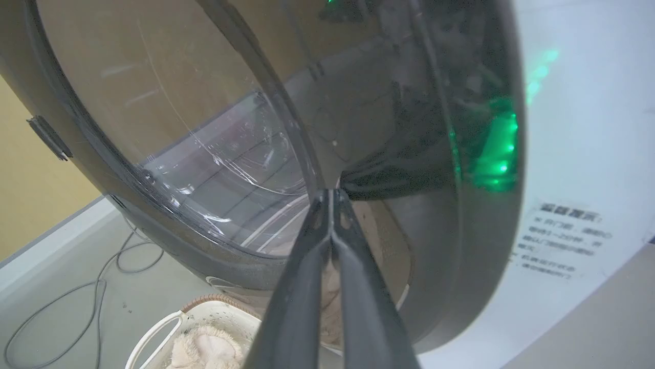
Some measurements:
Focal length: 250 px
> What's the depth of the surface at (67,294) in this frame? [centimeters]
68.2
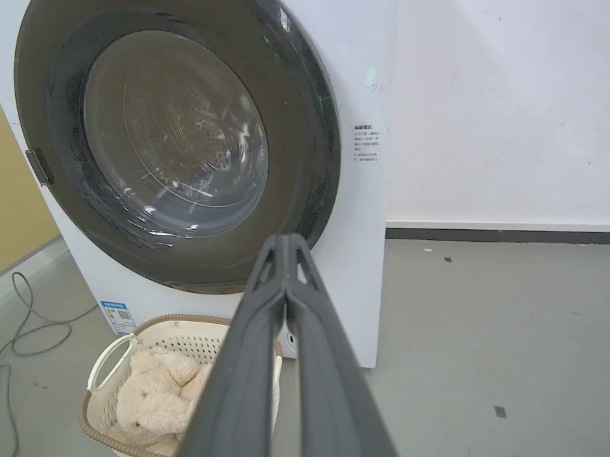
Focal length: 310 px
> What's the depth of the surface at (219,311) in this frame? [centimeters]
59.9
